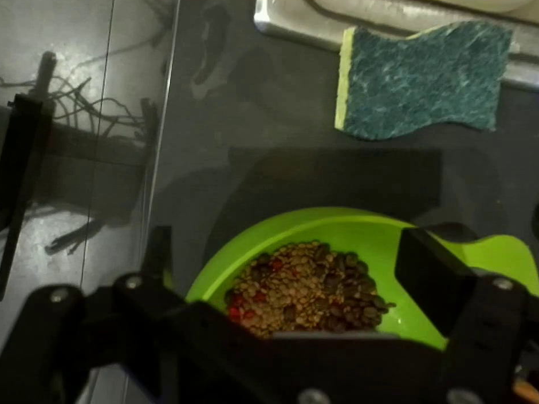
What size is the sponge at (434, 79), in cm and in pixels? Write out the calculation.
Actual size ≈ 10.9 cm
Edges: (338, 85), (501, 76)
Apparent size = sqrt((501 - 338)^2 + (85 - 76)^2) = 163 px
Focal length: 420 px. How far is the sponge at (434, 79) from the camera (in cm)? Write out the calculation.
Distance from the camera = focal length * actual size / apparent size = 420 * 10.9 / 163 = 28.1 cm
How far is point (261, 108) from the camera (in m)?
0.283
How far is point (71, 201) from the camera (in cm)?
112.8
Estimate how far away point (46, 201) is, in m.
1.119
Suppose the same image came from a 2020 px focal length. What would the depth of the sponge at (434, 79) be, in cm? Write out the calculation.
Distance from the camera = focal length * actual size / apparent size = 2020 * 10.9 / 163 = 135.1 cm
